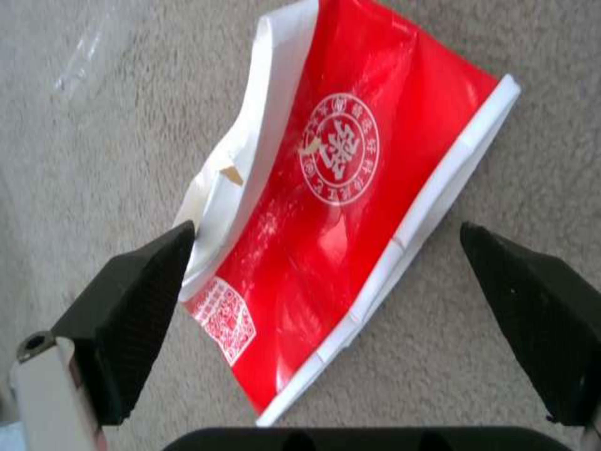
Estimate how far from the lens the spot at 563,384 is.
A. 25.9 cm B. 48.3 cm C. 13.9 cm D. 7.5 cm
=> D
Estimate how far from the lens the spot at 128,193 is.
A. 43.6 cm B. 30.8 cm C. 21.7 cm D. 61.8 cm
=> C
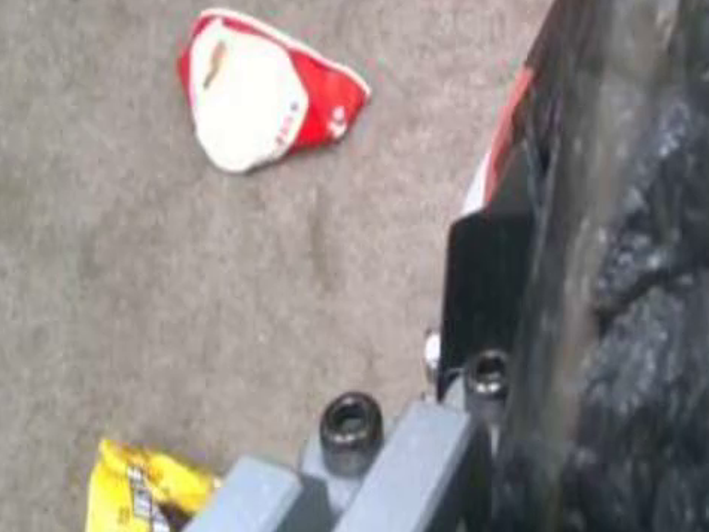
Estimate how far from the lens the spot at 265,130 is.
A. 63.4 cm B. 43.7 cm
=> A
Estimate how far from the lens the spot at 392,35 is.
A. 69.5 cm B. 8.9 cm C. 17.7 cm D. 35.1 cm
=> A
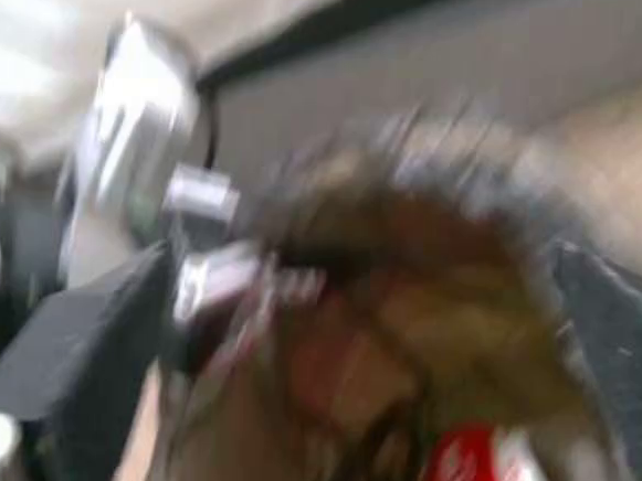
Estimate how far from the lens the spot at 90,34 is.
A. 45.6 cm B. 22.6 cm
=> A
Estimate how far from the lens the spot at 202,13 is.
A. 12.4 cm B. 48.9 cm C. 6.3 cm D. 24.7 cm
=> B
